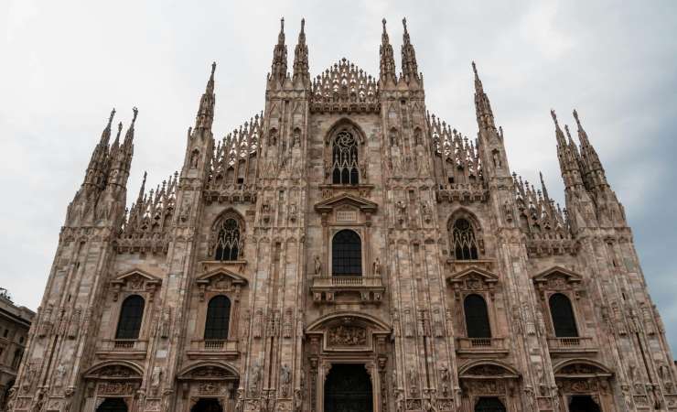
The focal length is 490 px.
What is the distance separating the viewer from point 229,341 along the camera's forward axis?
22.4 metres

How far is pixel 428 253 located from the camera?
2372 centimetres

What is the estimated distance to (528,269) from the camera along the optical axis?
927 inches

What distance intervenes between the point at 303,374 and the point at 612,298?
47.7ft

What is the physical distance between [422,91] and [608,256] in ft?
44.0

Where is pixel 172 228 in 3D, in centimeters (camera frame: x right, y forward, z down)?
(-830, 2441, 112)

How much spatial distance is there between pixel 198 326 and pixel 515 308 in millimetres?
14696

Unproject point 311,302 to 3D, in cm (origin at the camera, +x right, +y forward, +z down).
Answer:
(-129, 2334, 461)

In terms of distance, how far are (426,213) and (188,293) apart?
40.3 feet

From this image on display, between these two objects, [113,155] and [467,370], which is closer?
[467,370]

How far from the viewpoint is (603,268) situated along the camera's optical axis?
23.3 metres

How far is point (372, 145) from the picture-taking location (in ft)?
92.5

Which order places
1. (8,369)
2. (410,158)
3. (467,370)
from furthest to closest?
(8,369) → (410,158) → (467,370)

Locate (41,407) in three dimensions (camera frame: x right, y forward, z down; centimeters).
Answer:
(-1226, 2017, 833)

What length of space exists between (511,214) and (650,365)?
8746mm

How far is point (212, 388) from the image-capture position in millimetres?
21625

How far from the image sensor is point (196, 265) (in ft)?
79.5

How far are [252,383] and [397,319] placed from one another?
6.89 metres

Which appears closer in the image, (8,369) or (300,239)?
(300,239)

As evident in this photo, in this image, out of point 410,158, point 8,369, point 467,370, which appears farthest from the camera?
point 8,369

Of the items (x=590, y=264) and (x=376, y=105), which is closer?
(x=590, y=264)

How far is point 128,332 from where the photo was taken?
23.1m

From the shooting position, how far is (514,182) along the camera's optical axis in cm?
2712
